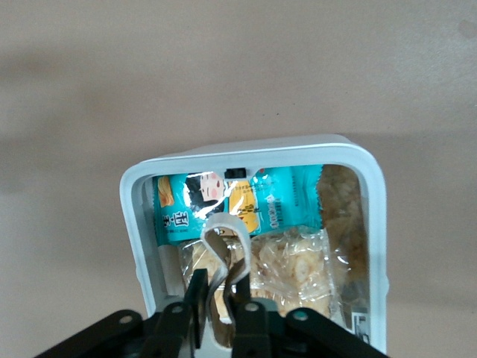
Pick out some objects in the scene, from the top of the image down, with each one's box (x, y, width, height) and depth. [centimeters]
white plastic bin: [120, 134, 268, 223], 16.9 cm
blue snack packet: [153, 165, 169, 80], 17.0 cm
clear wrapped snack: [318, 165, 51, 164], 19.1 cm
clear wrapped snack: [181, 226, 160, 97], 16.7 cm

